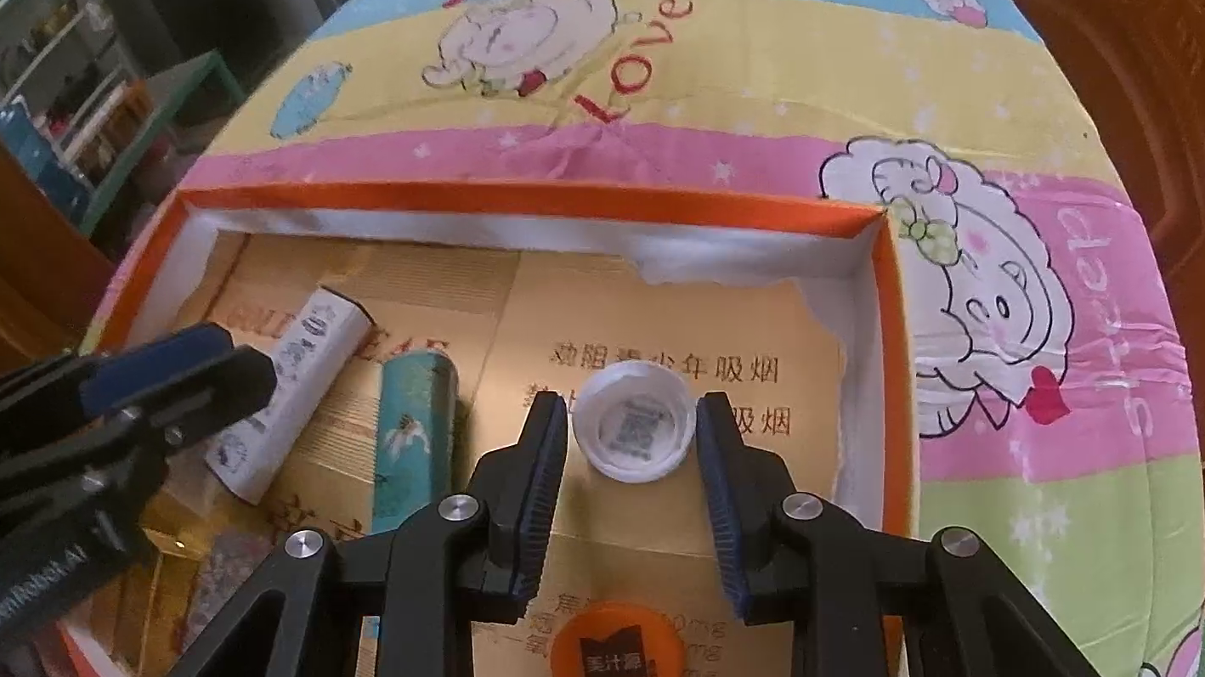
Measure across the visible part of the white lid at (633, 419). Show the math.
True span ≈ 3.1 cm
Opposite edges: (633, 360), (633, 482)
Span in the image = 482 − 360 = 122 px
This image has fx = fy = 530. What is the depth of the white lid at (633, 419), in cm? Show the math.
Distance from the camera = focal length × true span ÷ span in the image = 530 × 3.1 ÷ 122 = 13.5 cm
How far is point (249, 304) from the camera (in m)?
0.174
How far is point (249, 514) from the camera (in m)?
0.122
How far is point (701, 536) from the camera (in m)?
0.115
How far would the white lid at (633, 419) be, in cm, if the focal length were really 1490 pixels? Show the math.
Distance from the camera = focal length × true span ÷ span in the image = 1490 × 3.1 ÷ 122 = 37.9 cm
